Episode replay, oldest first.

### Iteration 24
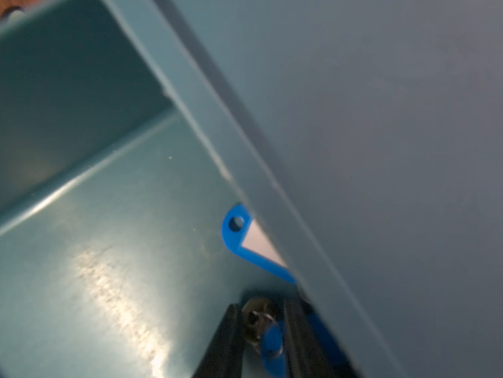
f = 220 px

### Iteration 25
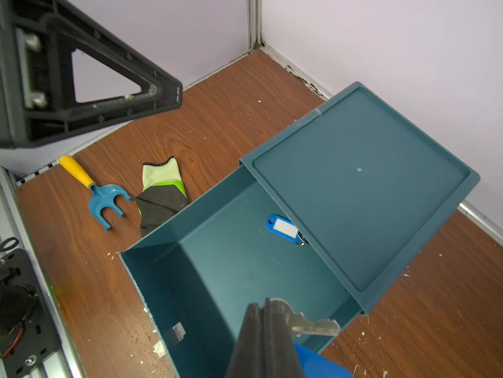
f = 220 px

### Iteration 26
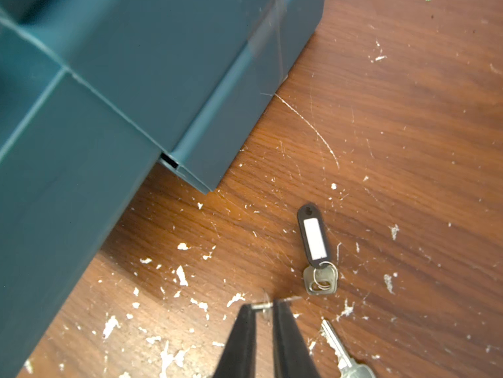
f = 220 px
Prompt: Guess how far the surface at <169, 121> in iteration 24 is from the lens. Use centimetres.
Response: about 10.5 cm

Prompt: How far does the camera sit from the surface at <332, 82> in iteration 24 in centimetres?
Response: about 6.8 cm


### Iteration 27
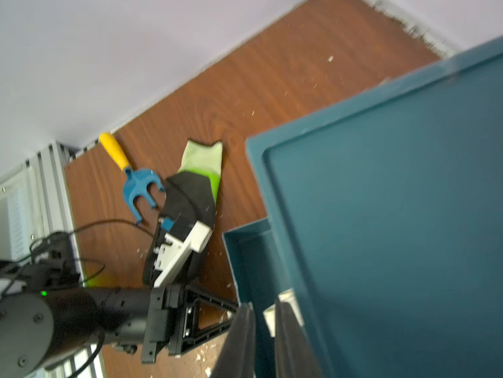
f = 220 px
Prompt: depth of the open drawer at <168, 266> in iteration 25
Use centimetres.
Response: about 38.9 cm

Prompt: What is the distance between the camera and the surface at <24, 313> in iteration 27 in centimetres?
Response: about 17.4 cm


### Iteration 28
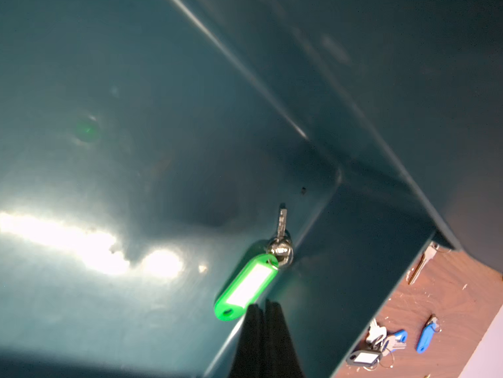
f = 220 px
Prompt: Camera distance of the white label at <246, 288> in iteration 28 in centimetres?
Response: about 14.5 cm

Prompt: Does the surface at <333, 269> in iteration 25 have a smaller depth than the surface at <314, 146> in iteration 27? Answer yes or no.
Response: no

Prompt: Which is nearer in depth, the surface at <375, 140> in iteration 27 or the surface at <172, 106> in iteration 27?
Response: the surface at <375, 140> in iteration 27

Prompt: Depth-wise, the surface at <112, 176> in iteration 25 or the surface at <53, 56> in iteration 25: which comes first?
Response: the surface at <53, 56> in iteration 25

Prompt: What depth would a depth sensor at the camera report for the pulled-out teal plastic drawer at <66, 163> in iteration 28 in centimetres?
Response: about 9.0 cm

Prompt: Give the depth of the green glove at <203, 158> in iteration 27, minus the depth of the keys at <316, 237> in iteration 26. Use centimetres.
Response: 22.1 cm

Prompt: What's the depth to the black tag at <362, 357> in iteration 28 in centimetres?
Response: about 24.8 cm

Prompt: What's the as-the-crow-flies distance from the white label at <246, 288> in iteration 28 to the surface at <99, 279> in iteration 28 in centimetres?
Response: about 8.2 cm

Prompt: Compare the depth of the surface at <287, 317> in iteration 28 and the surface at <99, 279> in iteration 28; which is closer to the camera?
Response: the surface at <99, 279> in iteration 28

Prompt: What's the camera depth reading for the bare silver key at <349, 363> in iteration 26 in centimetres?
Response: about 16.0 cm

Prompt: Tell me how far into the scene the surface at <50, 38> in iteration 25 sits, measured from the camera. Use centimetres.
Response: about 10.4 cm

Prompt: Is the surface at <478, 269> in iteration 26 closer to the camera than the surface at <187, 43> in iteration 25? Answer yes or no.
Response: yes

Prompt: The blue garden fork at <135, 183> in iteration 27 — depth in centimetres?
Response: about 41.6 cm

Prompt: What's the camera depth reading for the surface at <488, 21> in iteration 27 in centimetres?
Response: about 31.6 cm

